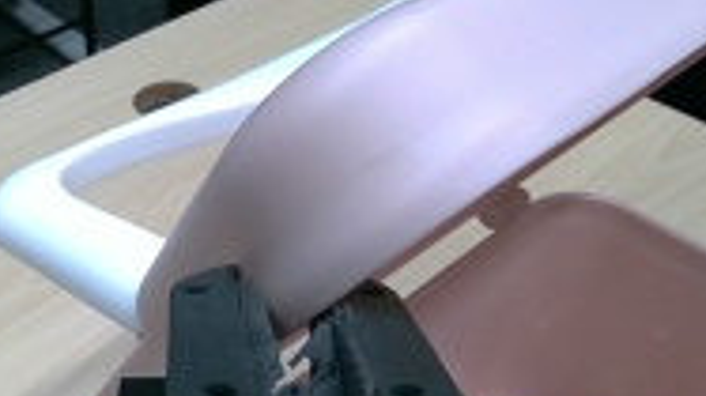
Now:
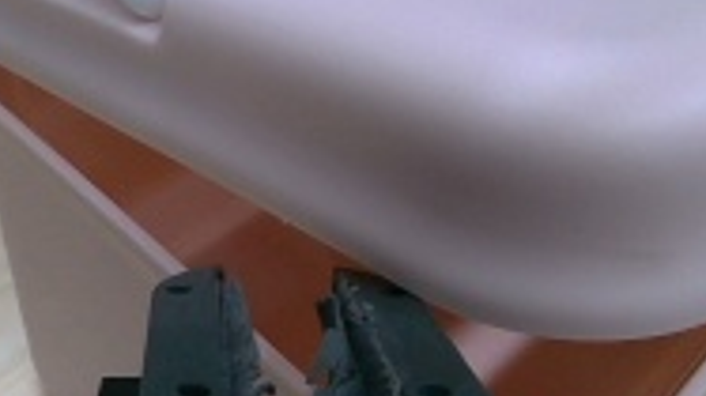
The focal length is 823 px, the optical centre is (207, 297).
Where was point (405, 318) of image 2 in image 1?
on the gripper
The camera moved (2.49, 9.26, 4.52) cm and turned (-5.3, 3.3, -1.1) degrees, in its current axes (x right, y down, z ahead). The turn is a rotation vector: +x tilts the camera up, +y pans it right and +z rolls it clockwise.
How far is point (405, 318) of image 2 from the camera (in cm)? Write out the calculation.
Same point in image 1: it moves with the camera, so can't triangulate
Estimated depth ≈ 9.2 cm
